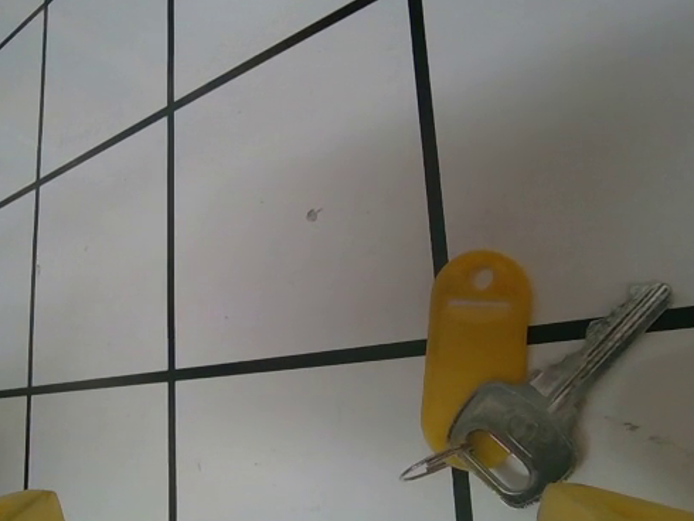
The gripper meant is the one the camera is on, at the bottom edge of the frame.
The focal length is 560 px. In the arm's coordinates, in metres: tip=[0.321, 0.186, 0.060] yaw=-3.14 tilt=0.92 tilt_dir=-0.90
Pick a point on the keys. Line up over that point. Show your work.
Keys: at (538, 408)
Where the gripper would land: (430, 490)
Gap right in the picture ≈ 0.027 m
Gap up in the picture ≈ 0.018 m
Picture right, in the arm's axes = (cos(yaw), sin(yaw)) = (cos(-3.14), sin(-3.14)) = (-1.000, -0.002)
Picture up, in the arm's axes = (-sin(yaw), cos(yaw)) = (0.002, -1.000)
Move = gap right × picture right + gap up × picture up = 0.027 × (-1.000, -0.002) + 0.018 × (0.002, -1.000) = (-0.027, -0.018) m
Goal = tip + move = (0.321, 0.186) + (-0.027, -0.018) = (0.294, 0.168) m
Distance to move = √((-0.027)² + (-0.018)²) = 0.032 m
Already lined up (within 0.02 m)? 0.032 ≥ 0.02, so no
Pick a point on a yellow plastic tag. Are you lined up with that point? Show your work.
Yellow plastic tag: at (475, 336)
Where the gripper would land: (430, 490)
Gap right in the picture ≈ 0.015 m
Gap up in the picture ≈ 0.034 m
Picture right, in the arm's axes = (cos(yaw), sin(yaw)) = (cos(-3.14), sin(-3.14)) = (-1.000, -0.002)
Picture up, in the arm's axes = (-sin(yaw), cos(yaw)) = (0.002, -1.000)
Move = gap right × picture right + gap up × picture up = 0.015 × (-1.000, -0.002) + 0.034 × (0.002, -1.000) = (-0.015, -0.034) m
Goal = tip + move = (0.321, 0.186) + (-0.015, -0.034) = (0.306, 0.152) m
Distance to move = √((-0.015)² + (-0.034)²) = 0.037 m
Lined up (within 0.02 m)? 0.037 ≥ 0.02, so no
